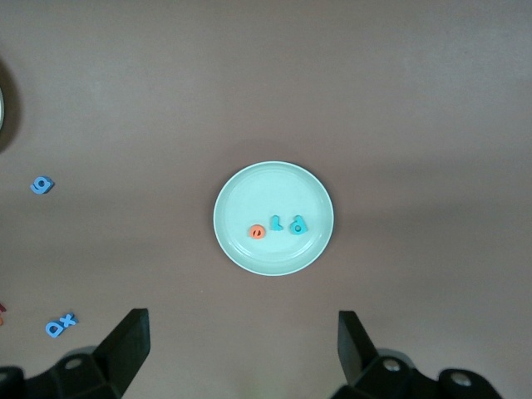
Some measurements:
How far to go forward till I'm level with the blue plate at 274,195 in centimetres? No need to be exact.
Along the tool axis, the blue plate sits beyond the tool tip by 38 cm.

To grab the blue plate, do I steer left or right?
To reach the blue plate, the hand has to go right.

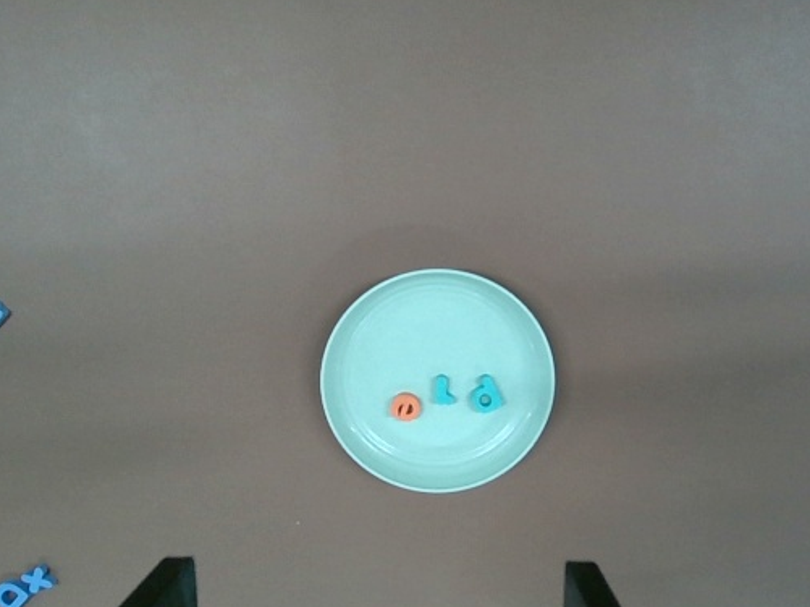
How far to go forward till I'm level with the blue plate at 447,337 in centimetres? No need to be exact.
Along the tool axis, the blue plate at 447,337 sits beyond the tool tip by 38 cm.

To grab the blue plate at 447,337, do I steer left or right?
To reach the blue plate at 447,337, the hand has to go right.

